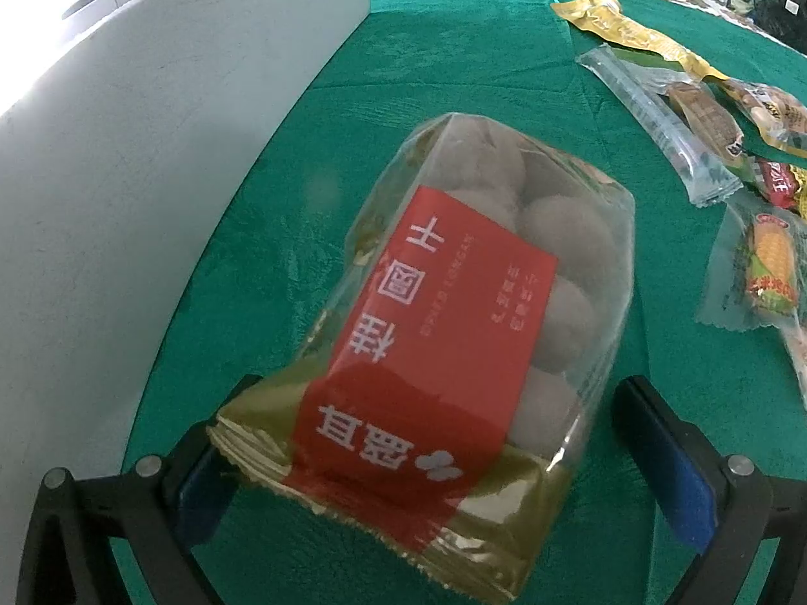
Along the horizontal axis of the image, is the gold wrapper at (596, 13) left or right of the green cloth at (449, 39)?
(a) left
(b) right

b

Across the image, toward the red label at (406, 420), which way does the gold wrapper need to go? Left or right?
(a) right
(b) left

b

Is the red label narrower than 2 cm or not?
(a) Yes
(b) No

b

